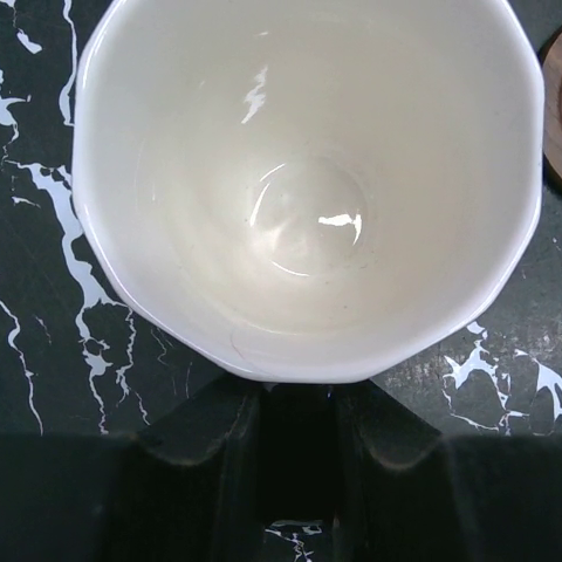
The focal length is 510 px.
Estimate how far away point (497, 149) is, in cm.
9.2
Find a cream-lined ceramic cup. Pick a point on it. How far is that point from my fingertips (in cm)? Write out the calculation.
Where the fingertips would meet: at (297, 346), depth ≈ 14.9 cm
Cream-lined ceramic cup: at (309, 134), depth ≈ 12.6 cm
Ahead = object depth - fingertip depth = 12.6 - 14.9 = -2.3 cm
Right of the fingertips ≈ 0.3 cm
Down from the fingertips ≈ -5.6 cm
Total distance = √(ahead² + right² + down²) = √((-2.3)² + 0.3² + (-5.6)²) = 6.1 cm
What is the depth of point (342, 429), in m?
0.092
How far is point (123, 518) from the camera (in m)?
0.045
